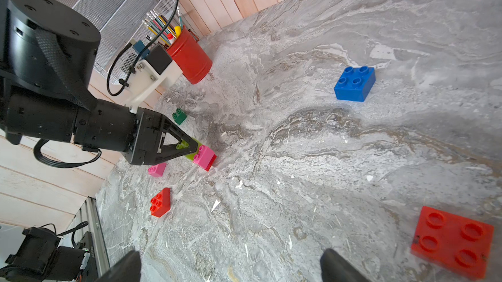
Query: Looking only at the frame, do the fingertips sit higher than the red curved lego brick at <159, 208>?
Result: no
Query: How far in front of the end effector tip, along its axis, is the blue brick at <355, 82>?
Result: around 17.2 centimetres
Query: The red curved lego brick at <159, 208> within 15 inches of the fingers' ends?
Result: yes
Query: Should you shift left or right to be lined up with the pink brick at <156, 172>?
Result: left
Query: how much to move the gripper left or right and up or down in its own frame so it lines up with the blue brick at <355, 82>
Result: 14.4 centimetres to the right; 6.0 centimetres up
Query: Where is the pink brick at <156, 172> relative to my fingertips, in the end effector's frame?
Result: 17.9 centimetres to the left; 14.1 centimetres down; 30.7 centimetres forward
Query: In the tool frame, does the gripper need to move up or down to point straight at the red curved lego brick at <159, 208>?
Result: down
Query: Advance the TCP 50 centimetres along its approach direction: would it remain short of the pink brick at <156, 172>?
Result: no
